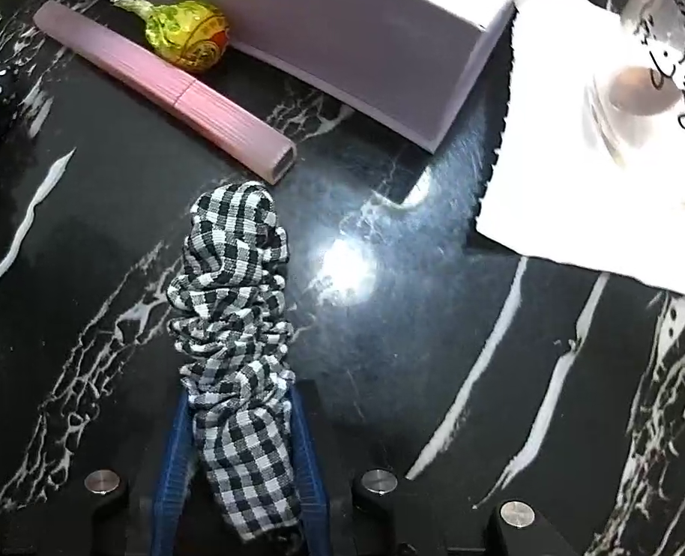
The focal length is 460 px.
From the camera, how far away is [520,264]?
14.3 centimetres

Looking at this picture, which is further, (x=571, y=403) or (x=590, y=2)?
(x=590, y=2)

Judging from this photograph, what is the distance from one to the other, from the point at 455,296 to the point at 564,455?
0.07m

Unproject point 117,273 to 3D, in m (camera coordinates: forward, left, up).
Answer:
(0.133, 0.070, 0.001)

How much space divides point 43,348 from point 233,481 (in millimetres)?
81

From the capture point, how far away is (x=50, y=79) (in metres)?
0.15

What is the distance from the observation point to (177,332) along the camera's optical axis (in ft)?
0.35

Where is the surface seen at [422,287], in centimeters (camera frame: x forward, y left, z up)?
(13.9, -2.4, -0.3)

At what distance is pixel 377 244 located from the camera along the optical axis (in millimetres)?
141

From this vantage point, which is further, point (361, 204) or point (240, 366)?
point (361, 204)

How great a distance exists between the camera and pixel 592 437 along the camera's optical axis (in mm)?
134

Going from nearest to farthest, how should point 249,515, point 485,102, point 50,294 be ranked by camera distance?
point 249,515 → point 50,294 → point 485,102

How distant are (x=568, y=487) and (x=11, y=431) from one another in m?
0.19

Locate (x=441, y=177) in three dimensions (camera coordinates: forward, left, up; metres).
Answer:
(0.147, -0.033, 0.032)

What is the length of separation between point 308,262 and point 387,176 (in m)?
0.04

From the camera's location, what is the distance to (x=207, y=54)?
0.439 ft

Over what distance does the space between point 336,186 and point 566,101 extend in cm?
10.0

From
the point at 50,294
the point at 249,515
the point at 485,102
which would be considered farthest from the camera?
the point at 485,102

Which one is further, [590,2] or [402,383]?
[590,2]

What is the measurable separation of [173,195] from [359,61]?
0.237 ft

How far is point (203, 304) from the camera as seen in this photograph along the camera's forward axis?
0.335ft

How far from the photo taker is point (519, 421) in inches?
5.24

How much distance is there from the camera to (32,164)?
0.14 m
